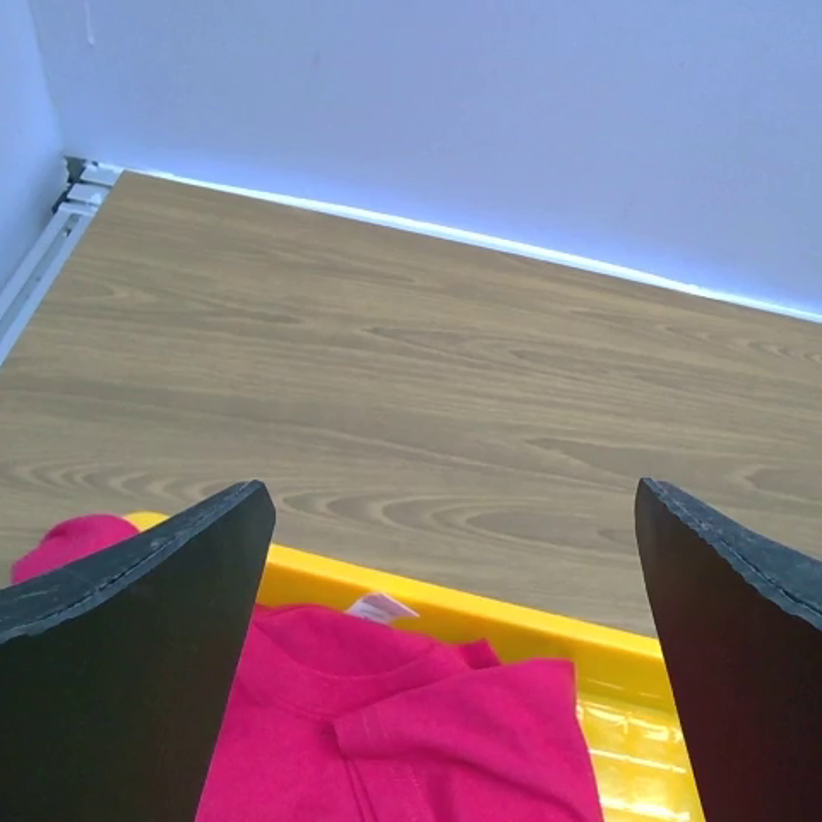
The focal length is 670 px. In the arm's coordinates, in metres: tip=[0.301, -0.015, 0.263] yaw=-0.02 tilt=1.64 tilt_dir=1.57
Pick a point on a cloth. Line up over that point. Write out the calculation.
Cloth: at (358, 720)
Spot straight below the gripper: (346, 772)
Error right in the picture ≈ 0.003 m
Error up in the picture ≈ 0.020 m
Picture right, in the arm's axes = (cos(yaw), sin(yaw)) = (cos(-0.02), sin(-0.02)) = (1.000, -0.020)
Picture up, in the arm's axes = (-sin(yaw), cos(yaw)) = (0.020, 1.000)
Move = error right × picture right + error up × picture up = 0.003 × (1.000, -0.020) + 0.020 × (0.020, 1.000) = (0.003, 0.020) m
Target = tip + move = (0.301, -0.015) + (0.003, 0.020) = (0.304, 0.005) m
Distance to move = √(0.003² + 0.020²) = 0.02022 m
Already lined up (within 0.02 m)? 0.02022 ≥ 0.02, so no
